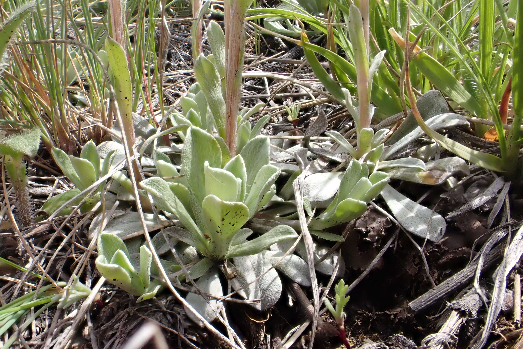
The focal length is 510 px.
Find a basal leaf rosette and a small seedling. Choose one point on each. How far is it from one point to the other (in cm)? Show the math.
Basal leaf rosette: at (352, 195), depth: about 11.6 cm
Small seedling: at (340, 310), depth: about 10.0 cm
Gap in the image plane: about 2.2 cm
Depth gap = 11.6 - 10.0 = 1.6 cm
Straight-line distance = sqrt(gap in the image plane^2 + depth gap^2) = sqrt(2.2^2 + 1.6^2) = 2.7 cm
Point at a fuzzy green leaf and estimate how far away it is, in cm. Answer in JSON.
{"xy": [0, 51], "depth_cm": 10.0}
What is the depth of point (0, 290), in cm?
10.9
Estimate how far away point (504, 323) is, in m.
0.099
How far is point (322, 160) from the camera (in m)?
0.144
